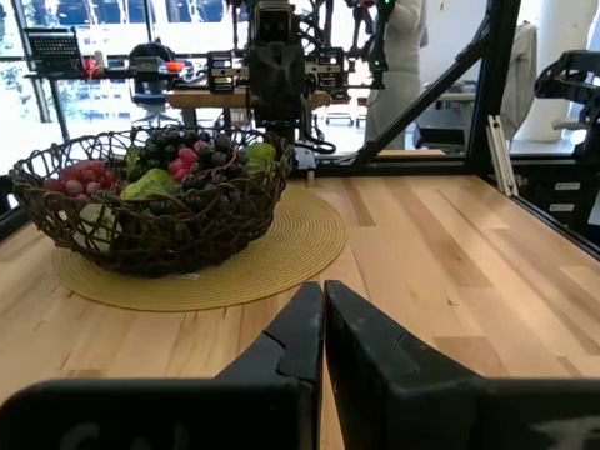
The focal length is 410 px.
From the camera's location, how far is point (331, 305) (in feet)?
0.294

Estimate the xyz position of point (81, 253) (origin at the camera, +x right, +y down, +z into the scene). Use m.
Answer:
(-0.219, 0.028, 0.395)

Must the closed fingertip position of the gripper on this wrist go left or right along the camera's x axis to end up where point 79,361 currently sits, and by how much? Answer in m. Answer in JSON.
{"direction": "left", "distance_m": 0.182}

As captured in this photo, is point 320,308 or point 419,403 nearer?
point 419,403

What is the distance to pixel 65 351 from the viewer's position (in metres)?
0.324

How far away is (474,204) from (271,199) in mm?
348

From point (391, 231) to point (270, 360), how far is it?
1.607 feet

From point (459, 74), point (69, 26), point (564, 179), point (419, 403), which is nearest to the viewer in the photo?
point (419, 403)

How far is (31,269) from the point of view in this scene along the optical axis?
44.1 centimetres

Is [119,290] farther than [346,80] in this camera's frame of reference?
No

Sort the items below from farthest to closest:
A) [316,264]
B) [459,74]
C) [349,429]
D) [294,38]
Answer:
[459,74]
[294,38]
[316,264]
[349,429]

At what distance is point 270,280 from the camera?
0.425 meters

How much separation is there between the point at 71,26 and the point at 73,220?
417.1 centimetres

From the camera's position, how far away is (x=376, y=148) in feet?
2.475

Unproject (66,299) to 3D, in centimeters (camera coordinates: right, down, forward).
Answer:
(-23.3, 7.4, 39.1)

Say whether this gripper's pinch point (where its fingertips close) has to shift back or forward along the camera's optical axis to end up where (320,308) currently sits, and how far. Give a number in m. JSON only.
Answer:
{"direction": "back", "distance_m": 0.023}

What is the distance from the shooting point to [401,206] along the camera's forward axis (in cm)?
61.5

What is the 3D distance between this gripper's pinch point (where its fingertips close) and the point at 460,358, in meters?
0.262

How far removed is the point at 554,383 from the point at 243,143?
0.518 m

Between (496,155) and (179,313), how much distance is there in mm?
577

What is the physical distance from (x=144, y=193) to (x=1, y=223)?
0.254 m

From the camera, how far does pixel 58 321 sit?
0.359 meters

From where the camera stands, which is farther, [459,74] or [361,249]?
[459,74]

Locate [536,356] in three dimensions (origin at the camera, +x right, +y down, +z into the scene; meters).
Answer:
(0.189, 0.106, 0.328)

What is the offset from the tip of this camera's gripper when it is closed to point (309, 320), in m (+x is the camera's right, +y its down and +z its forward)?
(-0.004, -0.001, -0.030)

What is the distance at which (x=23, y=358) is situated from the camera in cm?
31.7

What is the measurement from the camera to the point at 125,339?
33.9cm
